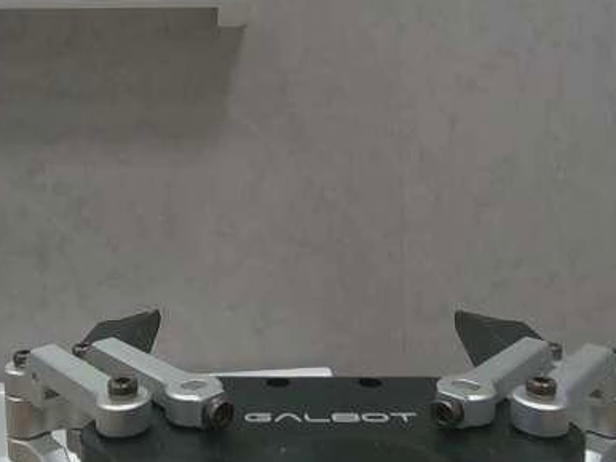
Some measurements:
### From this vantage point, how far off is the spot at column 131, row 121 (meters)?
0.611m

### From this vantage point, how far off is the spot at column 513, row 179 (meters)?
0.656m

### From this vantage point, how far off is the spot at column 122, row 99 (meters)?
0.606m

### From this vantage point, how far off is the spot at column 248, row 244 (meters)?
0.648m

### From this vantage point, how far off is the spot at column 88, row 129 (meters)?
0.608m

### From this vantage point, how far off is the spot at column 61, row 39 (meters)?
0.589m

